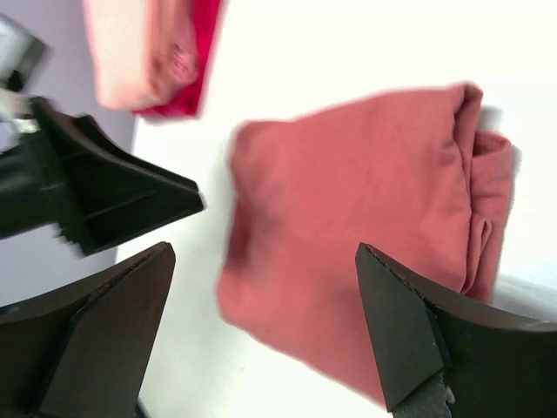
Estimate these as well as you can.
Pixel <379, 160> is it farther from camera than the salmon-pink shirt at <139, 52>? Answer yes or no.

No.

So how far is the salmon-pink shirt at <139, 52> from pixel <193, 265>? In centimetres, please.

28.8 centimetres.

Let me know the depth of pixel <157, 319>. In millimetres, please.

132 millimetres.

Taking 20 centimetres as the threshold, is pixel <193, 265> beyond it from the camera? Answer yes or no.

Yes.

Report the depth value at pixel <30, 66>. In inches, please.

9.4 inches.

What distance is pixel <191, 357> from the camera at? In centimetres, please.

46.0 centimetres.

